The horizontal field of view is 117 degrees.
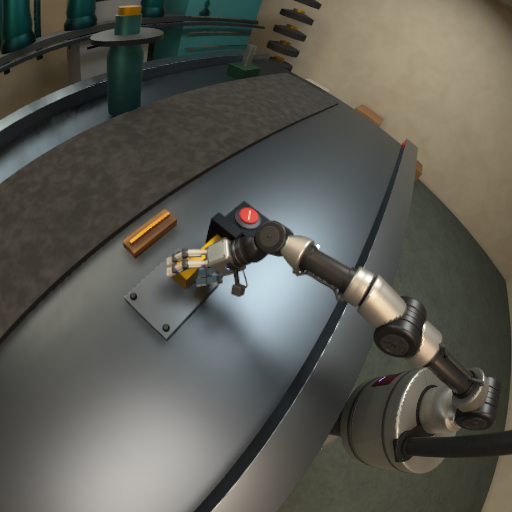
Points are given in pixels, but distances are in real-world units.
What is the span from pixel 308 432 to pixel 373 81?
4622mm

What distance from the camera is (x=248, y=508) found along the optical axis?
366 mm

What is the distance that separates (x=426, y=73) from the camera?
251.5 cm

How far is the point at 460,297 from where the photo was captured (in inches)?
98.39

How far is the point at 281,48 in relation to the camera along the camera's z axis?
277.9cm

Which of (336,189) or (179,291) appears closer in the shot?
(179,291)

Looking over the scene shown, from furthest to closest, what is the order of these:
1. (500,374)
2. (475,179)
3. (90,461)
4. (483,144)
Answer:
(475,179) → (483,144) → (500,374) → (90,461)

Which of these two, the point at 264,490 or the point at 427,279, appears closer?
the point at 264,490

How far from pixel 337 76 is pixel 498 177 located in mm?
3327

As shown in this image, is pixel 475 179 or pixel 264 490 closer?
pixel 264 490

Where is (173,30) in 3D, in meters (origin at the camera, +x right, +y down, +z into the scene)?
(-0.978, -2.674, 2.005)

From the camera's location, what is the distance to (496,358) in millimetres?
2230

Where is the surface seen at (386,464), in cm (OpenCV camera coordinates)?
(37.2, 59.4, 47.0)

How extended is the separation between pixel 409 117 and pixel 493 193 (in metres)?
2.04

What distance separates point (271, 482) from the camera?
1.362 ft

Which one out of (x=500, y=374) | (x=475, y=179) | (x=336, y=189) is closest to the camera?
(x=336, y=189)

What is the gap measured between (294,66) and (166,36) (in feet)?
8.35

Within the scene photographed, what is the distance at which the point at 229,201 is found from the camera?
2.983ft

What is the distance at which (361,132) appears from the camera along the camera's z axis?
1710mm

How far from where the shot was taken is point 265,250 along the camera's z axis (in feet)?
1.67

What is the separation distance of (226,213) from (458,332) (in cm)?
299.7

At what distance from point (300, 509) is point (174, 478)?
1308 millimetres

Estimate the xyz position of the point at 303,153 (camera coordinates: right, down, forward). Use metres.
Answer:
(0.251, -0.543, 1.237)
